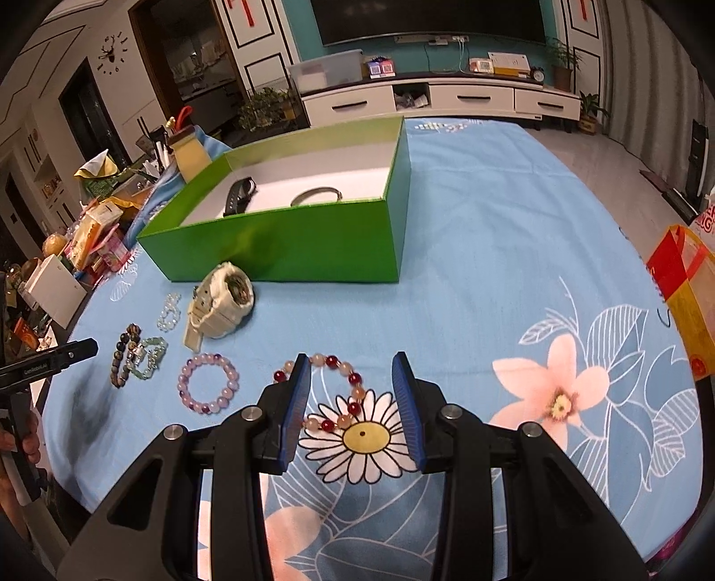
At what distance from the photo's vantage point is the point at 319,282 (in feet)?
0.748

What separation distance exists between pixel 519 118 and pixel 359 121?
192.3 centimetres

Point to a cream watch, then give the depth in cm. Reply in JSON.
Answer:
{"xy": [220, 301], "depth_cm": 19.2}

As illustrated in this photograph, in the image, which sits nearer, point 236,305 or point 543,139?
point 236,305

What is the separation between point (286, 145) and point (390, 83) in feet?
5.154

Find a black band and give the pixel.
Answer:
(239,196)

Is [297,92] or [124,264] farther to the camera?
[297,92]

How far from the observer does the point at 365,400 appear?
0.156 m

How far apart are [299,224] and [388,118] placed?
0.206 metres

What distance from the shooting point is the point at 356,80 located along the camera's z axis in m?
1.415

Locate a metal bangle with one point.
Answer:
(313,191)

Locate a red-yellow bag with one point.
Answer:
[684, 285]

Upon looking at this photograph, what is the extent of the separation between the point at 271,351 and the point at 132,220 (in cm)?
53.7

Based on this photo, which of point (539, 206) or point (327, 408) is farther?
point (539, 206)

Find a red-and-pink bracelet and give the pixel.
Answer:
(335, 393)

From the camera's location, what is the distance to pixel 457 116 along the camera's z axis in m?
1.514

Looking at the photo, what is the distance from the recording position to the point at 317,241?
0.624 feet

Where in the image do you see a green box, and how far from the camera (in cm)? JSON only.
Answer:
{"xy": [285, 241], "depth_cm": 19.6}

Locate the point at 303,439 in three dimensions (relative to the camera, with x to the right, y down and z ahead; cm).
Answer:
(-3.0, 8.9, 14.6)

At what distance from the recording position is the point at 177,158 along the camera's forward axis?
0.421 m

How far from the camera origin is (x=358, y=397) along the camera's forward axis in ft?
0.516

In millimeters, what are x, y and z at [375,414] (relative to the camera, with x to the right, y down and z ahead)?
(13, 72, 149)

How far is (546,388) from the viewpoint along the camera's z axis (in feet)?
0.425
